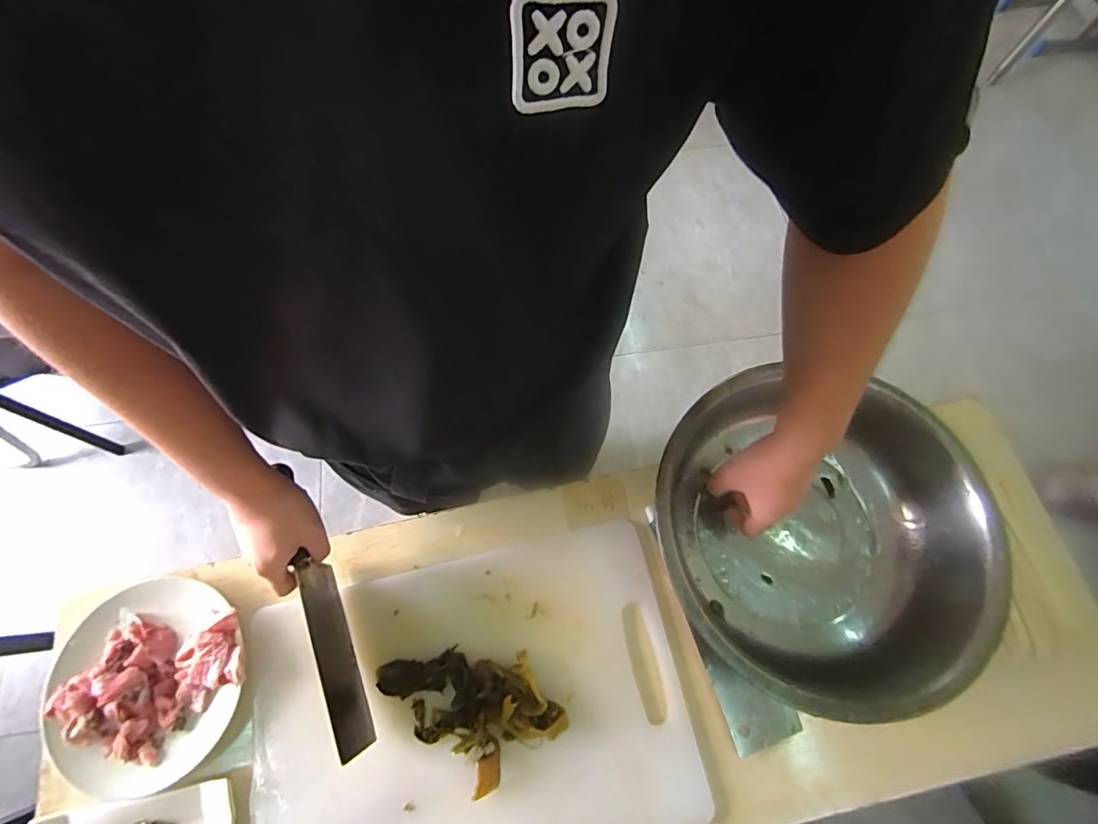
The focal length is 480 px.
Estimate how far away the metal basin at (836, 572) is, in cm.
53.8
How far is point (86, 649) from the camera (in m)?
0.511
